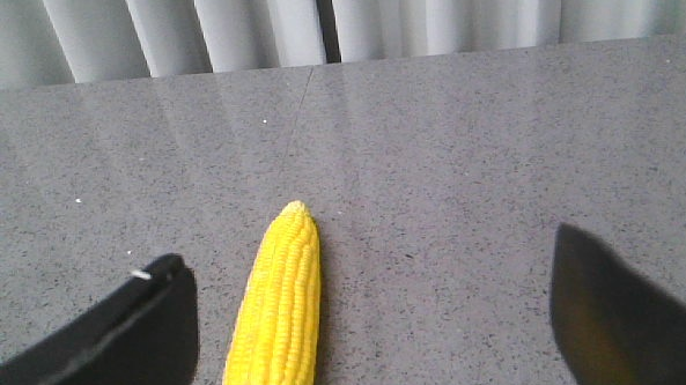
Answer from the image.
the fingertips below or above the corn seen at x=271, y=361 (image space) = Above
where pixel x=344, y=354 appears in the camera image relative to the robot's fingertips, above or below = Below
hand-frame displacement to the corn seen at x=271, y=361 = Left: 2.2 inches, then down: 6.2 inches, then forward: 6.1 inches
